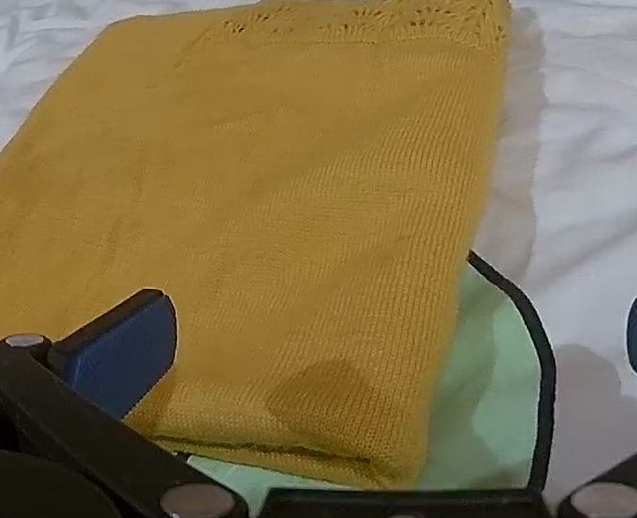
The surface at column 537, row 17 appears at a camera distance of 29.4 cm.
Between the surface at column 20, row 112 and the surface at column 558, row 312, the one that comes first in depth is the surface at column 558, row 312.
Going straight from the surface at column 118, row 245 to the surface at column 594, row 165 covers 16.0 cm.
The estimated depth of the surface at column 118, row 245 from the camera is 22.8 cm.
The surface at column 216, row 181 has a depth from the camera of 23.4 cm.
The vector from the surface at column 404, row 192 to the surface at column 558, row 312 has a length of 5.8 cm.
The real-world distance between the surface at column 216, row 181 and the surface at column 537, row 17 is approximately 16.9 cm.
